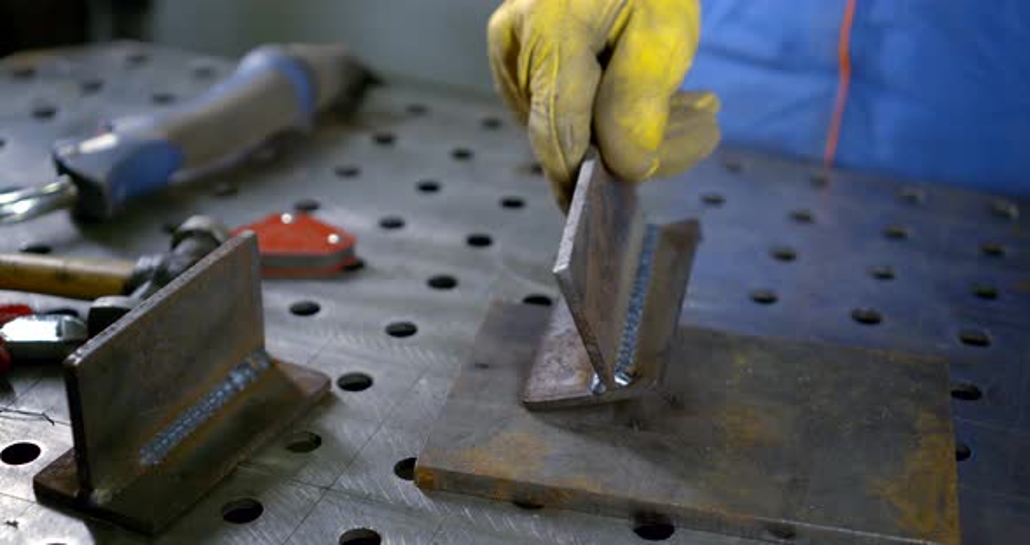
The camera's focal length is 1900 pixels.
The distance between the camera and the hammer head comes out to 102 cm.
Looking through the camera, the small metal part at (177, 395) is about 94 cm away.
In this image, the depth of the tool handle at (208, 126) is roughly 124 cm.
